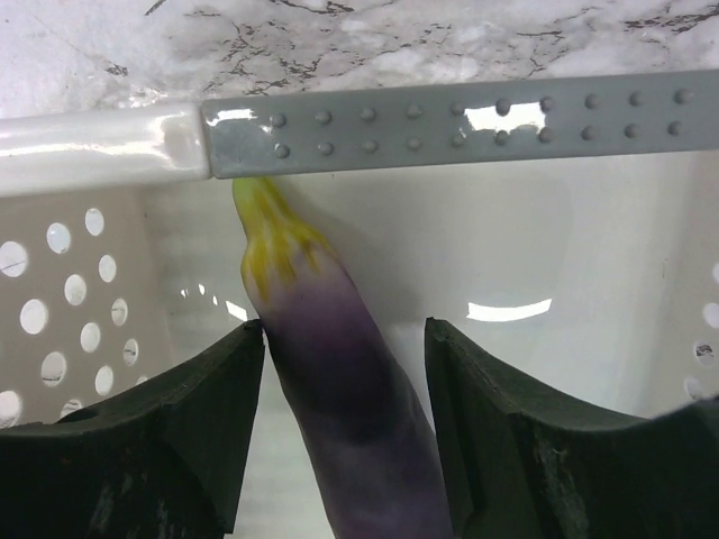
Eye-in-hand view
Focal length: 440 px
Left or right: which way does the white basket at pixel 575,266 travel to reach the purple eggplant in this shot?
Left.
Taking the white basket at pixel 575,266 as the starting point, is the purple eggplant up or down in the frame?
Down.
